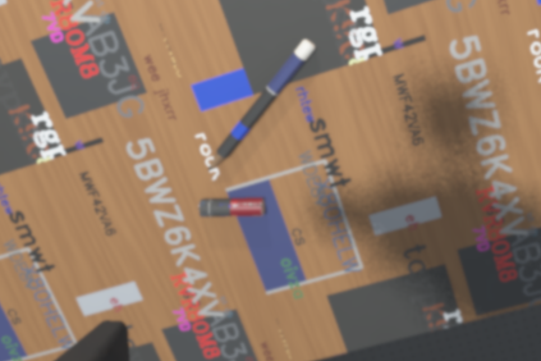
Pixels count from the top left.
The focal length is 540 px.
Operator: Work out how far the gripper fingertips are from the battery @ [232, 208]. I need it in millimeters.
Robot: 319 millimeters
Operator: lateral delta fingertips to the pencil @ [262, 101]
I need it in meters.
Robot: left: 0.057 meters
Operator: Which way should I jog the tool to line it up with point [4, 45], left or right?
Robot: left
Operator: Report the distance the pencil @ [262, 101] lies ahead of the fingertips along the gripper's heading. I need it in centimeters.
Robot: 29.5 centimeters
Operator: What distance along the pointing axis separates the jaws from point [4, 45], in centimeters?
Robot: 30.8 centimeters
